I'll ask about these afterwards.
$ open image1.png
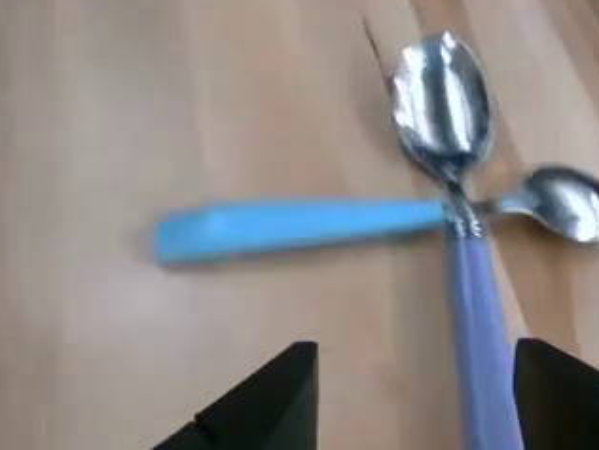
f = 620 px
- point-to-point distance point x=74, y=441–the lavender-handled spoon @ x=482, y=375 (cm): 10.8
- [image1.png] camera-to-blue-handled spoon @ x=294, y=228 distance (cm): 18.2
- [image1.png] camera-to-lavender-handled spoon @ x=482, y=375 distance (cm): 16.3
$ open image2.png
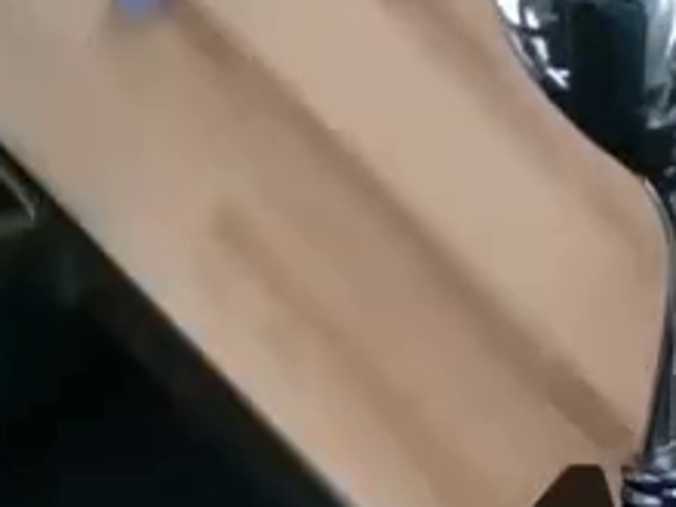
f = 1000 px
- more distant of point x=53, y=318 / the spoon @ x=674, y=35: point x=53, y=318
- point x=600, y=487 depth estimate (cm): 9.3
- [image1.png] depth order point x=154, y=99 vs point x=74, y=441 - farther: point x=154, y=99
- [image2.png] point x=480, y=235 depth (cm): 28.9
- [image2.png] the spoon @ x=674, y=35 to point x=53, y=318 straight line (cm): 33.5
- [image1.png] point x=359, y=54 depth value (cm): 22.8
